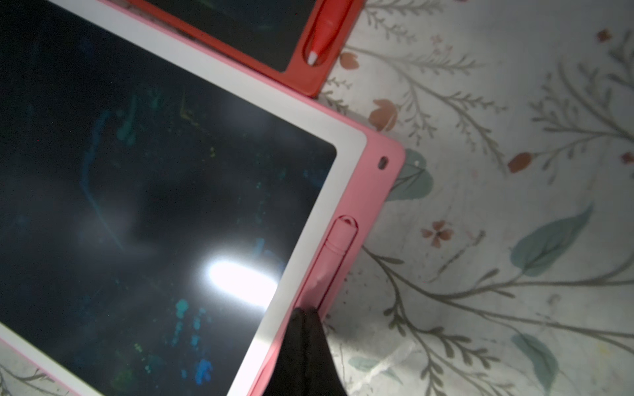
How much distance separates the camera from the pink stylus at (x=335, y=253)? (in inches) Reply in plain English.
From the viewpoint of this photo, the pink stylus at (x=335, y=253) is 3.6 inches away.

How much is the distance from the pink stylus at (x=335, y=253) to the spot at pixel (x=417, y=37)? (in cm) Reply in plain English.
The distance separating the pink stylus at (x=335, y=253) and the spot at pixel (x=417, y=37) is roughly 8.3 centimeters.

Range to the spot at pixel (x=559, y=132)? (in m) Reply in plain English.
The spot at pixel (x=559, y=132) is at a depth of 0.079 meters.

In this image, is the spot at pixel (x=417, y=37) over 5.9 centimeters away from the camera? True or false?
True.

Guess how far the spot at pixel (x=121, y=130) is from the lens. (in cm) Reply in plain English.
Looking through the camera, the spot at pixel (x=121, y=130) is about 10.1 centimeters away.

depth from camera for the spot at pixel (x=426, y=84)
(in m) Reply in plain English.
The spot at pixel (x=426, y=84) sits 0.084 meters from the camera.

